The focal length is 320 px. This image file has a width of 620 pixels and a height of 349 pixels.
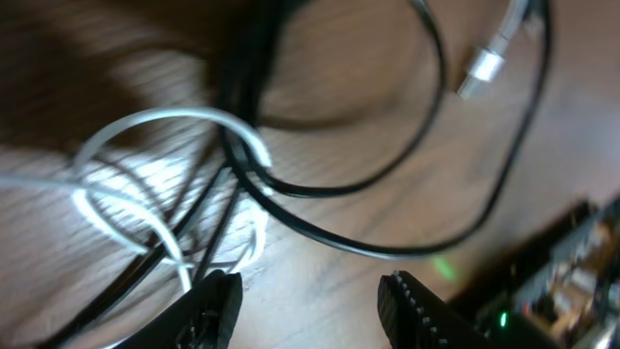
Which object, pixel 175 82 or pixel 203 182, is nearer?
pixel 175 82

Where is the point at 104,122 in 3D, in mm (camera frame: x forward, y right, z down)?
(102, -65, -17)

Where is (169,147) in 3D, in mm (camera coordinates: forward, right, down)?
(116, -50, -10)

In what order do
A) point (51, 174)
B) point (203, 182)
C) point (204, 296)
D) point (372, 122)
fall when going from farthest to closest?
point (372, 122), point (203, 182), point (51, 174), point (204, 296)

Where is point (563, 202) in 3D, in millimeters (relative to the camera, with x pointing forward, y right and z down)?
(363, 288, 32)

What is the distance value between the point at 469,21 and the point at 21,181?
195 mm

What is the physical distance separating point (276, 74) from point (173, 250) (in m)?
0.082

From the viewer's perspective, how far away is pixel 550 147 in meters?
0.275

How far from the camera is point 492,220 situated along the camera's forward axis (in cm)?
28.8

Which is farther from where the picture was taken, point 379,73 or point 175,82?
point 379,73

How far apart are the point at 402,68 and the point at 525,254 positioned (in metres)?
0.319

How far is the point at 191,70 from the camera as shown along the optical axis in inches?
4.24

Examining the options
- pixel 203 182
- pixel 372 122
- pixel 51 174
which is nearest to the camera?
pixel 51 174

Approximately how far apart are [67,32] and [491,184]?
0.890 ft

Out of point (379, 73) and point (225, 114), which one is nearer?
point (225, 114)

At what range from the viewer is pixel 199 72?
0.359ft

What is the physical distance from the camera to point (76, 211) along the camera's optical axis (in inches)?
4.35

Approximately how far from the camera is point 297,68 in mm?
126

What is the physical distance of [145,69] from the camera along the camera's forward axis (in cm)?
10.1

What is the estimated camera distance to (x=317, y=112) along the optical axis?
14.0cm

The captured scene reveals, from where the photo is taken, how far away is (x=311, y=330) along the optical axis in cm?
22.2

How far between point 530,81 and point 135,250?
0.816 feet

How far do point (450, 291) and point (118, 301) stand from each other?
290mm
